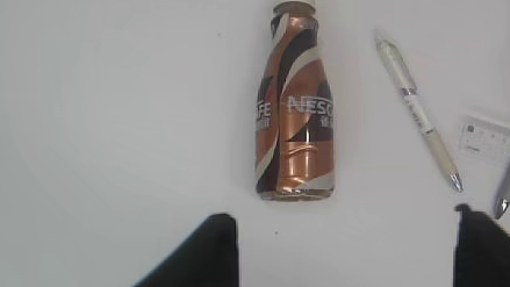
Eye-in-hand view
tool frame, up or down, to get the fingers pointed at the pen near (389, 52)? down
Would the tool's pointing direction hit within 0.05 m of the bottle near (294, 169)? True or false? false
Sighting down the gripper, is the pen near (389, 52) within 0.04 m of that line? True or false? false
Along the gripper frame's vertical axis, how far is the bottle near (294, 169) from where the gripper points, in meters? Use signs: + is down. 0.108
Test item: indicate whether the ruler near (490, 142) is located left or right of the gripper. right
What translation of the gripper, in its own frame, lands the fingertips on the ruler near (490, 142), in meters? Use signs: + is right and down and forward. 0.121, 0.126, 0.329
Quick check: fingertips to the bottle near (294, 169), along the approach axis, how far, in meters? 0.246
